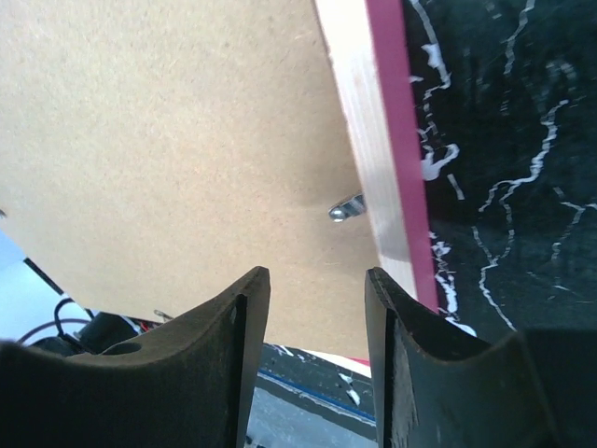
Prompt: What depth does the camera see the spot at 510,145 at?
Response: 11.9 cm

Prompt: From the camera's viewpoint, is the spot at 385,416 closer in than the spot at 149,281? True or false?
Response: true

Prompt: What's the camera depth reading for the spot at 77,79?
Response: 18.4 cm

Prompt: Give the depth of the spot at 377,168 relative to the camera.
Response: 13.7 cm

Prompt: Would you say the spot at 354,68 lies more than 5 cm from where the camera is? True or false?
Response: true

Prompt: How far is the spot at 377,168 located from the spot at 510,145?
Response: 4.3 cm

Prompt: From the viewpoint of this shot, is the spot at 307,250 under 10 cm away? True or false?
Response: false

